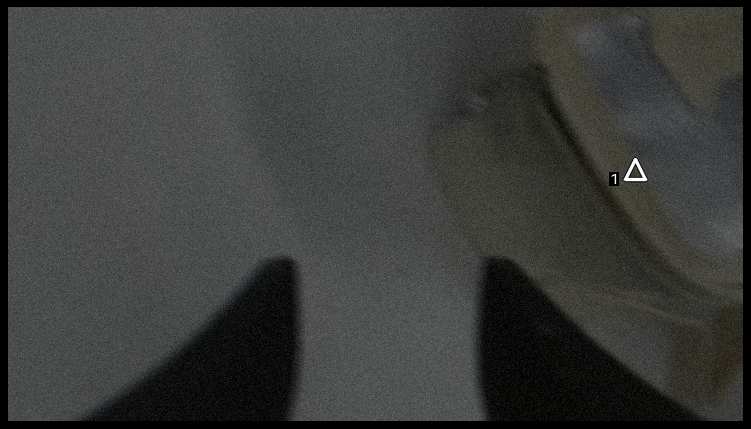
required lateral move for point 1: Right.
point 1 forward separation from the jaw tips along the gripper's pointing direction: 13.3 centimetres.
